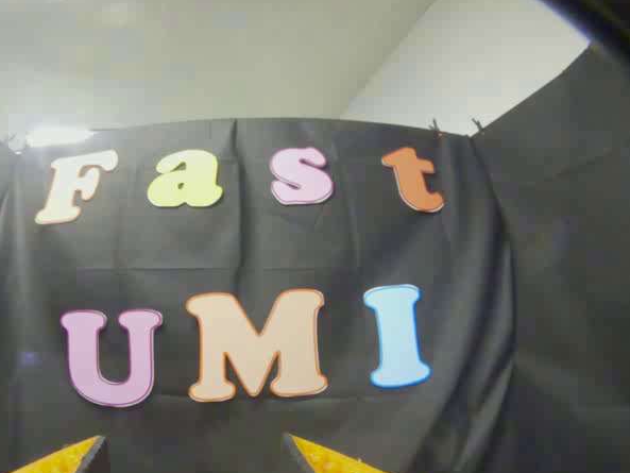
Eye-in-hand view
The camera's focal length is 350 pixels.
(1) How far is the spot at pixel x=274, y=144 from the spot at pixel x=339, y=360? Measure in m. Roughly is fine.
Solution: 0.9
(2) How far is the spot at pixel x=3, y=285 from the spot at pixel x=299, y=94? Measure in m. Roughly is fine.
Solution: 3.1
(3) How far is the spot at pixel x=427, y=399 from the spot at pixel x=317, y=136? Measure in m. Roughly is fine.
Solution: 1.0
(4) Could you check which is nearer to the camera, the spot at pixel x=317, y=136 or the spot at pixel x=339, y=360?
Solution: spot at pixel x=339, y=360
